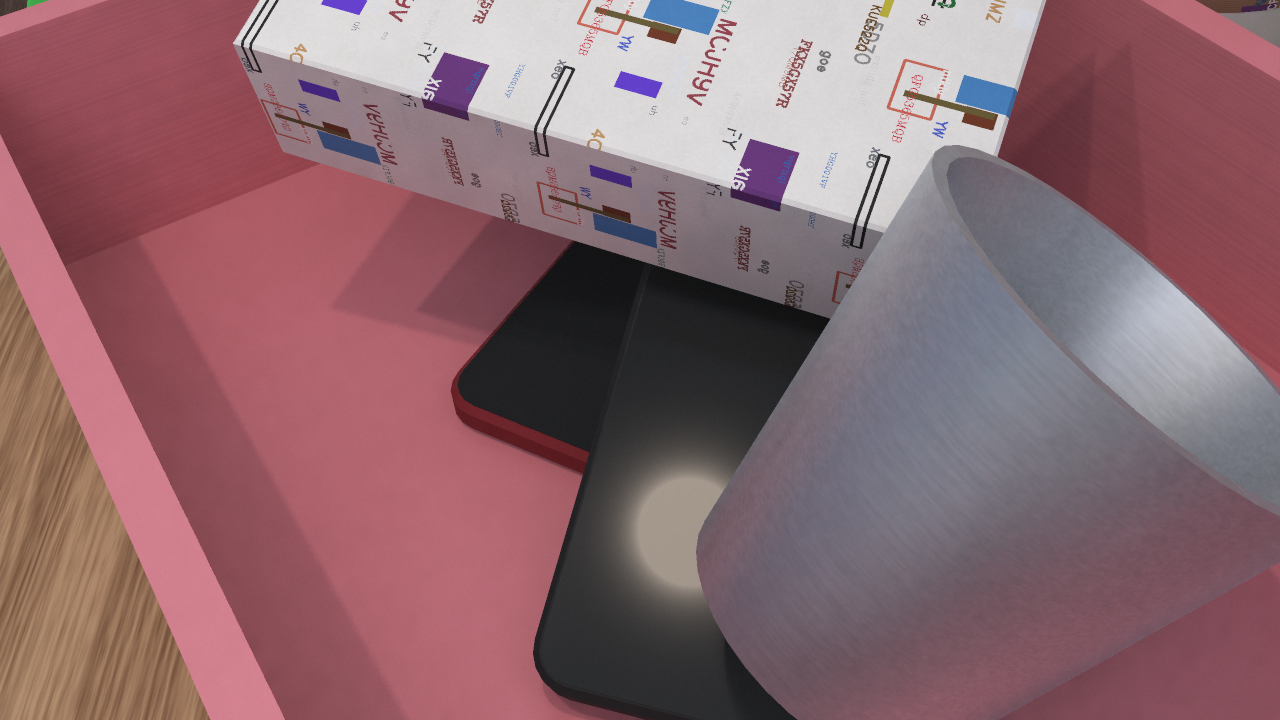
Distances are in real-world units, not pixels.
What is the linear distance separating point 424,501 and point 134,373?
0.308 feet

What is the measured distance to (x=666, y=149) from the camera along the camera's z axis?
27.3 cm

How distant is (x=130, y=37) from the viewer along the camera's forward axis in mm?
366

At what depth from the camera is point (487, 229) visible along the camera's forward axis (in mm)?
396

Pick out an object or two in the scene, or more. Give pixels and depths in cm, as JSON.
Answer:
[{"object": "cup", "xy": [991, 465], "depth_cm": 19.6}]

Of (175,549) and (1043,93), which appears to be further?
(1043,93)

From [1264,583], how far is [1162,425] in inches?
2.76

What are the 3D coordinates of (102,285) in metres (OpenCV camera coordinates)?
(-0.150, -0.021, 0.390)

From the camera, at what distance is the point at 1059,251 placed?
257 millimetres

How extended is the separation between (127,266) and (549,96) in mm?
174

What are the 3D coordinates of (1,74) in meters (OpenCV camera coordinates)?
(-0.162, -0.072, 0.354)

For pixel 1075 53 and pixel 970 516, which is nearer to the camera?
pixel 970 516

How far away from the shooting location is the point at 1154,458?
18.5 centimetres

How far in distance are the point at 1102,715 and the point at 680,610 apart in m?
0.087

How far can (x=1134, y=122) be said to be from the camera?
1.137 feet

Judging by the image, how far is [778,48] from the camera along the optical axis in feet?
0.927

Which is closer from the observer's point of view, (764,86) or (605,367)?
(764,86)

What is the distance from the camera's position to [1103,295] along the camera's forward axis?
0.848ft
